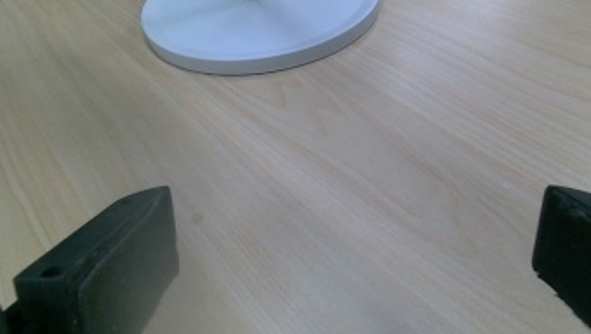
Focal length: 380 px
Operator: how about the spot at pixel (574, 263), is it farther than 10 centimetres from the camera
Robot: nope
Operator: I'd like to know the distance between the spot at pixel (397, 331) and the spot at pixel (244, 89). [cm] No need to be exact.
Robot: about 19 centimetres
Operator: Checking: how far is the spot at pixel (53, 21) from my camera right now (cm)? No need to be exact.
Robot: about 38 centimetres
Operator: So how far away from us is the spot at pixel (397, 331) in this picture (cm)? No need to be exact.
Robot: about 15 centimetres
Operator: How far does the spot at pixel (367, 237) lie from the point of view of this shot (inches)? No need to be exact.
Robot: about 7 inches
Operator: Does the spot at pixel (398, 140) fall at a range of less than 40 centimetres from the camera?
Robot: yep
